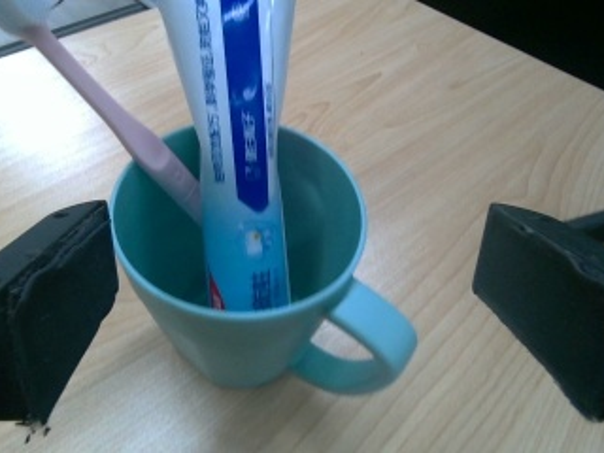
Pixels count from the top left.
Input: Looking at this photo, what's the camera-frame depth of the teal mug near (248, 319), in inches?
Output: 4.5 inches
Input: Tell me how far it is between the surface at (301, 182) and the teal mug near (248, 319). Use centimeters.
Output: 7.8 centimeters
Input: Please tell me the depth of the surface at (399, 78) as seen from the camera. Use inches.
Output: 14.8 inches
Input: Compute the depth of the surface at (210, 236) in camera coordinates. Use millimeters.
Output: 144 millimeters
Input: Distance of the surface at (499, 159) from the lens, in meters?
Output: 0.326 meters
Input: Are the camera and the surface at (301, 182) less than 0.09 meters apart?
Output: No
